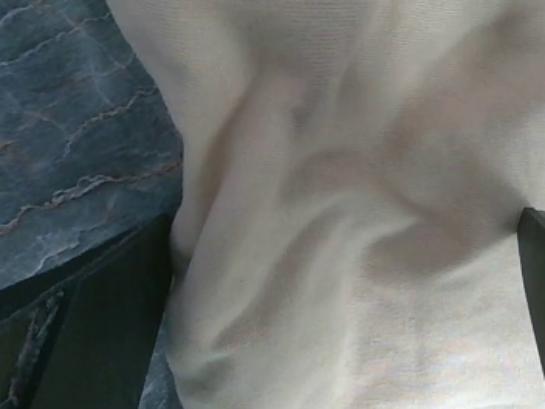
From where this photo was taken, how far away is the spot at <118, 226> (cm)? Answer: 15.6
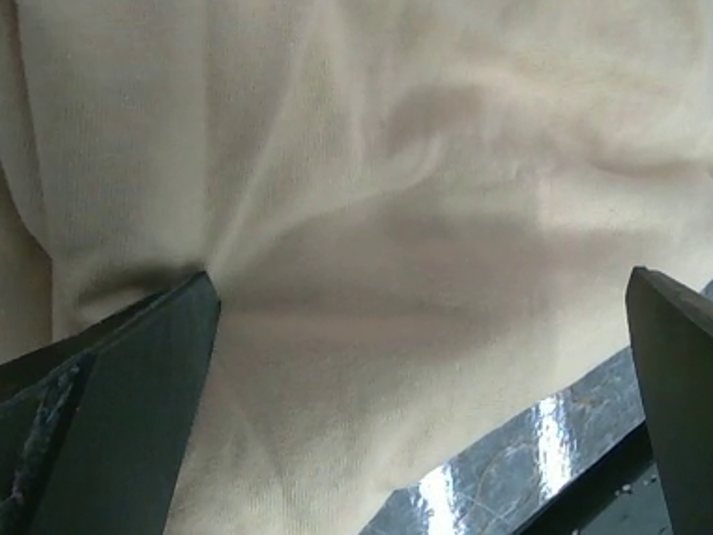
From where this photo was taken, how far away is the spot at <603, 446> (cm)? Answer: 27.8
